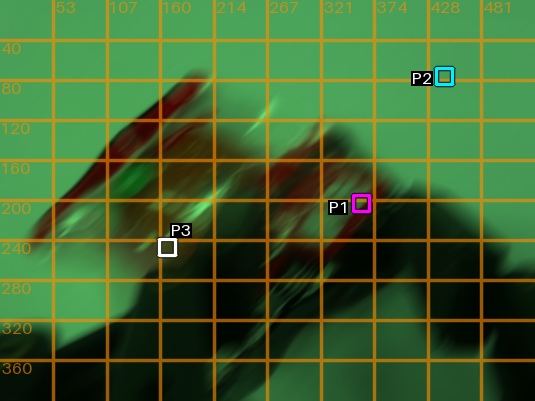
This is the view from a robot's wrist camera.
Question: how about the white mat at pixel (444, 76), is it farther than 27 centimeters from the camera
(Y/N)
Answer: N

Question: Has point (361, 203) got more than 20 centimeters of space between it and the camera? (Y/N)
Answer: N

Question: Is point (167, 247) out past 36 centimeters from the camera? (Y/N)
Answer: N

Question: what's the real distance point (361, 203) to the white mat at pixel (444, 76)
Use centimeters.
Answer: 10.8 centimeters

